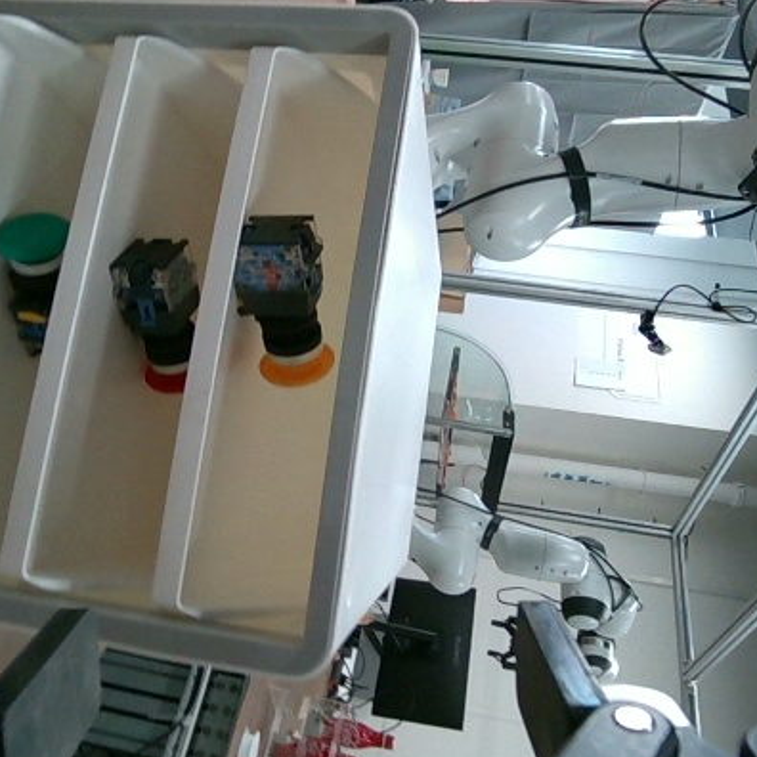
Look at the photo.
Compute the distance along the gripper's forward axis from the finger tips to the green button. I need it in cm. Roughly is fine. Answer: 21 cm
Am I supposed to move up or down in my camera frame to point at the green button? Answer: up
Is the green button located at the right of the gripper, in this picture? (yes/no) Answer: no
